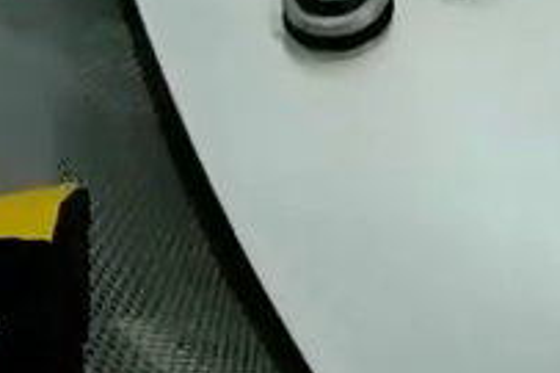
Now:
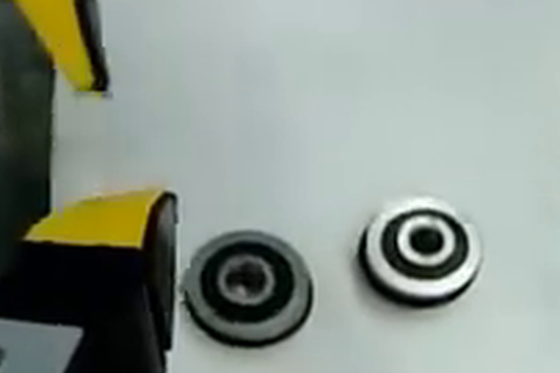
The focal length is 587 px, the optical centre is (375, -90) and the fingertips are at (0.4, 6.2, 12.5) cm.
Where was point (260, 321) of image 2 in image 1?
[354, 13]
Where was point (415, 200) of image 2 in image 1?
out of view
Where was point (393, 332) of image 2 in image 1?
[465, 0]
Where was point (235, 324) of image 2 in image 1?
[329, 19]
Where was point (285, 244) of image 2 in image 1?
out of view
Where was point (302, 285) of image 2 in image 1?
out of view
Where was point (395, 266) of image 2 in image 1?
out of view
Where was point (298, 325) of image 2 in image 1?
[385, 11]
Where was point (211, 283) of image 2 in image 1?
out of view
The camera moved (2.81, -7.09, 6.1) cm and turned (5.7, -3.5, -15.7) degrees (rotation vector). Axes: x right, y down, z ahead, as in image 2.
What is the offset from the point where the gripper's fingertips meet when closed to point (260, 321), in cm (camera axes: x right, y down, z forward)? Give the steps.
In image 1: (354, 13)
Lens distortion: too large to triangulate
Depth by eye ≈ 14.9 cm
Right of the camera ≈ -3.6 cm
Down from the camera ≈ 12.9 cm
From the fingertips = (right, down, depth) - fingertips = (-3.6, 12.9, 14.9) - (0.4, 6.2, 12.5) = (-4.0, 6.7, 2.4) cm
Would the fingertips close on that exact spot? no
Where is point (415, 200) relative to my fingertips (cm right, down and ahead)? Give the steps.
In image 1: out of view, so can't triangulate
Depth by eye ≈ 18.2 cm
Right of the camera ≈ 1.3 cm
Down from the camera ≈ 9.8 cm
From the fingertips = (right, down, depth) - fingertips = (1.3, 9.8, 18.2) - (0.4, 6.2, 12.5) = (0.9, 3.6, 5.7) cm
Would the fingertips close on that exact spot? no
